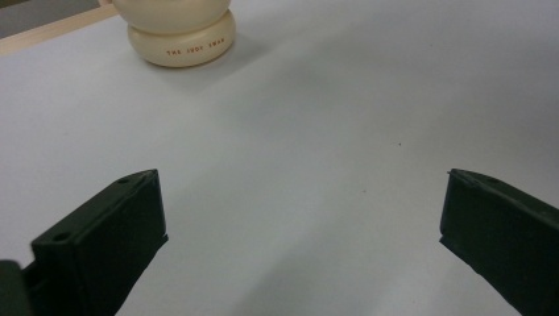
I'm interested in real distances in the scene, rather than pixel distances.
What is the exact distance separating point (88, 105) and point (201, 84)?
9.2 cm

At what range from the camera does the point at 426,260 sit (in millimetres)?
159

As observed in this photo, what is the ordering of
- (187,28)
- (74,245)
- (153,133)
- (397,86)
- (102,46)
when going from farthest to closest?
1. (102,46)
2. (397,86)
3. (187,28)
4. (153,133)
5. (74,245)

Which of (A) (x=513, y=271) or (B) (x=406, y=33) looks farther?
(B) (x=406, y=33)

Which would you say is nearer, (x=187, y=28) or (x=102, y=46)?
(x=187, y=28)

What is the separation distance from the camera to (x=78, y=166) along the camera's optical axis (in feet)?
0.640

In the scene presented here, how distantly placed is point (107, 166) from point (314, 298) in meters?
0.159

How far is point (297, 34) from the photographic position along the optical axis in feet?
1.037

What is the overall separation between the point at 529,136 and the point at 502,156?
37mm

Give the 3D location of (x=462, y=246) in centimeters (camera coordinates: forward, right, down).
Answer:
(8.5, 5.5, 2.7)

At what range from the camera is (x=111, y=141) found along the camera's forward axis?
0.689ft

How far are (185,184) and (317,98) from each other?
131 millimetres

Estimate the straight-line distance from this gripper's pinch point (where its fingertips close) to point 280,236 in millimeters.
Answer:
66

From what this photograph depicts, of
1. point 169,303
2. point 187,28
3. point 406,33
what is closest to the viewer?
point 169,303

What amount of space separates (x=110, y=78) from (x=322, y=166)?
8.22 inches

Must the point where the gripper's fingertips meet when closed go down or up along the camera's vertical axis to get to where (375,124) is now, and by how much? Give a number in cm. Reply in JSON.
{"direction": "up", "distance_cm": 3.4}

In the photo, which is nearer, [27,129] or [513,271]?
[513,271]

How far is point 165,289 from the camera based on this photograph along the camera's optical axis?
0.147 m

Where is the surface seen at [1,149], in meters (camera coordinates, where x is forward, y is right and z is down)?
(0.204, -0.199, -0.006)

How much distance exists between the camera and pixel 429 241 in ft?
0.544

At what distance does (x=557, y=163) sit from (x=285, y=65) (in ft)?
0.749

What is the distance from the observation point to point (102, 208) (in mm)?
65

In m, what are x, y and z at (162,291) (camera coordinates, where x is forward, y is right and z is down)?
(0.146, -0.060, 0.068)

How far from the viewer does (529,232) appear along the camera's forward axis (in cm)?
6.7

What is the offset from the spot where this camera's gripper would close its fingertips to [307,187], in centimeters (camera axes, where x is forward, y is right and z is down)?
(7.4, 0.9, 1.2)

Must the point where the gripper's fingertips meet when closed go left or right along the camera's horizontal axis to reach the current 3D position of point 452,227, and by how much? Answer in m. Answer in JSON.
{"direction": "right", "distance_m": 0.044}

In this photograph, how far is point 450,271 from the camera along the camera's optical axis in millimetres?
155
